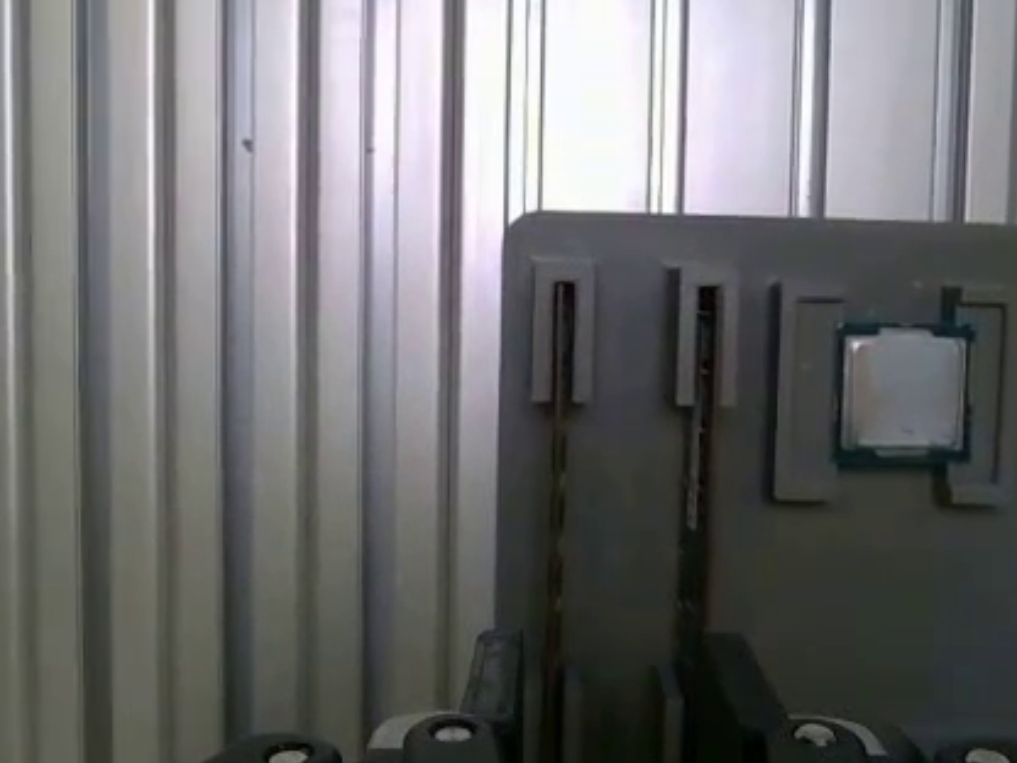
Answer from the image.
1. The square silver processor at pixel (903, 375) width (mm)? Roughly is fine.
32 mm wide.
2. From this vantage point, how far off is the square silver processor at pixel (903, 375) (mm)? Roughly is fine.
Roughly 248 mm.
